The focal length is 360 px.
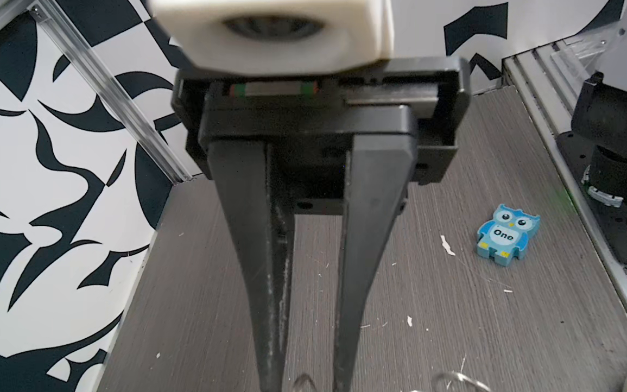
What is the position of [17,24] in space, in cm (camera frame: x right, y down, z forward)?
(-49.7, -26.6, 60.4)

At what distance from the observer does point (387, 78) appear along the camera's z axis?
125mm

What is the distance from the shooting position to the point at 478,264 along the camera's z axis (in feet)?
1.511

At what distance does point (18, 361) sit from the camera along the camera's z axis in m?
0.481

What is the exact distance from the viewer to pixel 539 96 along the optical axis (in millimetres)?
608

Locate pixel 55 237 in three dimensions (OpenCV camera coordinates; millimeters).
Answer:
(-433, 65, 579)

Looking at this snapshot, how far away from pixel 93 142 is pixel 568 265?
78.3 centimetres

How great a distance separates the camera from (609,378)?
0.343m

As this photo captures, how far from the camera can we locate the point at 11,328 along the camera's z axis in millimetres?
484

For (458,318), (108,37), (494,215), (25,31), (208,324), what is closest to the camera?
(458,318)

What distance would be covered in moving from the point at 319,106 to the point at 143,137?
794mm

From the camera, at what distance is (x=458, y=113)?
0.415ft

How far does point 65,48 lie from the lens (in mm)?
676

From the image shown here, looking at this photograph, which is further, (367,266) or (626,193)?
(626,193)

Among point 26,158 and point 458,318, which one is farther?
point 26,158

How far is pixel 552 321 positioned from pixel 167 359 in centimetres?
51.0

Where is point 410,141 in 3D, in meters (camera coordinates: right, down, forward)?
(0.029, -0.015, 0.114)

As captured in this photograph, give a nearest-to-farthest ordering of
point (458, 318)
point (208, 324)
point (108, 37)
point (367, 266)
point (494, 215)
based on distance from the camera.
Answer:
point (367, 266) → point (458, 318) → point (494, 215) → point (208, 324) → point (108, 37)

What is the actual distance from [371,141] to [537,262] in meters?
0.415

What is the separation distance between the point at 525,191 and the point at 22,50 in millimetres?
804

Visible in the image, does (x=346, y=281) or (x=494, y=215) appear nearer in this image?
(x=346, y=281)

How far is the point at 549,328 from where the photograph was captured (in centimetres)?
38.7

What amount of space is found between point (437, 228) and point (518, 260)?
0.106 meters
